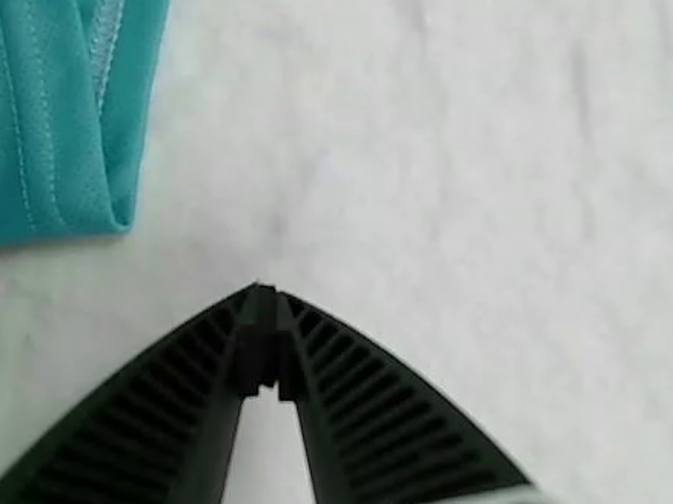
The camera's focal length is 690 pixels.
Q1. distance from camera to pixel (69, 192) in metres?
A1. About 0.14 meters from the camera.

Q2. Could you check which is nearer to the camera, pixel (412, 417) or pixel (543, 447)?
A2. Pixel (412, 417).

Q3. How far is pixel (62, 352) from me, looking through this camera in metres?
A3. Roughly 0.15 meters from the viewpoint.

